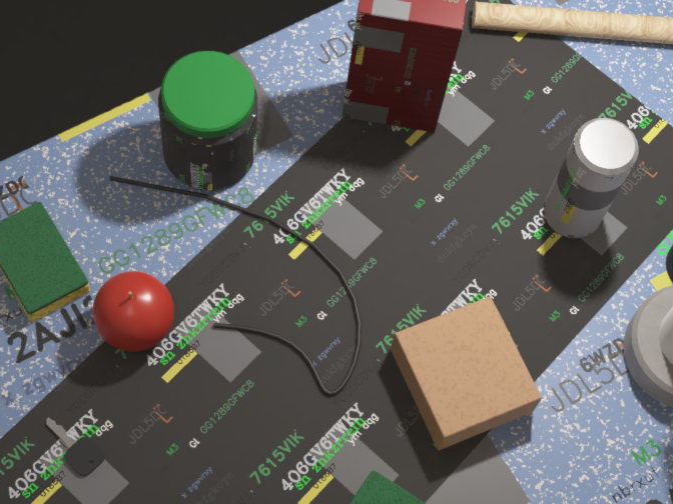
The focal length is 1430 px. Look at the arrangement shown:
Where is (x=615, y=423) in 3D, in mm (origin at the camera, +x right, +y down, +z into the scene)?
(236, 146, 1211)

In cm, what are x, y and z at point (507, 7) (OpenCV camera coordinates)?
(16.0, -23.0, 134.1)

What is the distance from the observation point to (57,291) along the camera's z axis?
1199 millimetres

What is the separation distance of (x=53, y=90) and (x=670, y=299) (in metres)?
1.358

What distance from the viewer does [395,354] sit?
1214 mm

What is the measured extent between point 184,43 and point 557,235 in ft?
4.020

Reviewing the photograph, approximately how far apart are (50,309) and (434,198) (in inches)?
13.86

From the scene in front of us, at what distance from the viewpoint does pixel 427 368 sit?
1.177 meters

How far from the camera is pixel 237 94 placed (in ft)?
3.895

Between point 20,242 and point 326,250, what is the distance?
0.264 m

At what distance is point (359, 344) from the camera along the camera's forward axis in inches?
48.00

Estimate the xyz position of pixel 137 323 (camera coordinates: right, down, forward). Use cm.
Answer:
(-16.1, 5.8, 115.8)

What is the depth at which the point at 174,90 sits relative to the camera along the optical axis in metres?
1.185

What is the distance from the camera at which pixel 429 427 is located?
119.1 cm

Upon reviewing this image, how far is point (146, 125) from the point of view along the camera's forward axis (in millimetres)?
1295

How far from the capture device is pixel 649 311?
121.6 centimetres

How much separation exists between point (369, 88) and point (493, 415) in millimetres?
309
